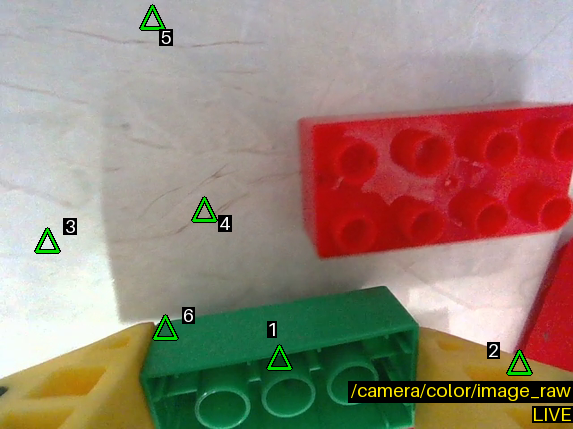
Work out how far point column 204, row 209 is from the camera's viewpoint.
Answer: I'd estimate 9.5 centimeters.
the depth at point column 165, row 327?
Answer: Approximately 8.9 centimeters.
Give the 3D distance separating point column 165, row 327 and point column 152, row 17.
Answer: Roughly 7.4 centimeters in a straight line.
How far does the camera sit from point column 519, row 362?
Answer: Close to 7.0 centimeters.
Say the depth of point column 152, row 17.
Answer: 7.9 centimeters.
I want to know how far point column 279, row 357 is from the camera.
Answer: About 8.3 centimeters from the camera.
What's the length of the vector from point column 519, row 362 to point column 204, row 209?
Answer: Looks like 8.0 centimeters.
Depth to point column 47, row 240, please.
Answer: That's 9.3 centimeters.
